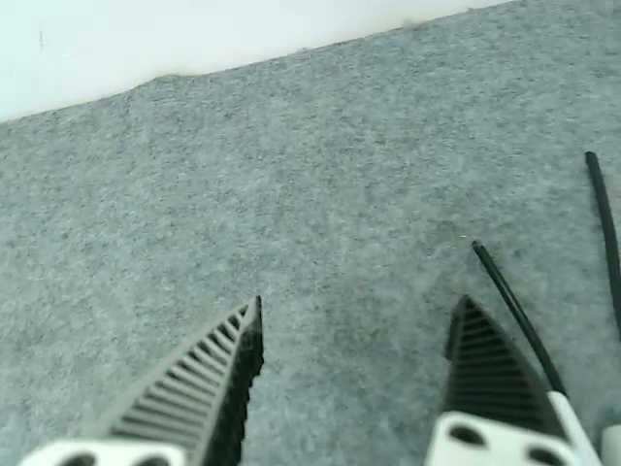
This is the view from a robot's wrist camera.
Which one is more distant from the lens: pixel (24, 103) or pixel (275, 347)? pixel (24, 103)
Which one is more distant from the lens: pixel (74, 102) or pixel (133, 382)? pixel (74, 102)
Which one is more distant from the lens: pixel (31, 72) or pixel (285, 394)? pixel (31, 72)
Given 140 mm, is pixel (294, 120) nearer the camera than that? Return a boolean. False
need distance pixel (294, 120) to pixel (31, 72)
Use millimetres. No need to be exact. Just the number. 197
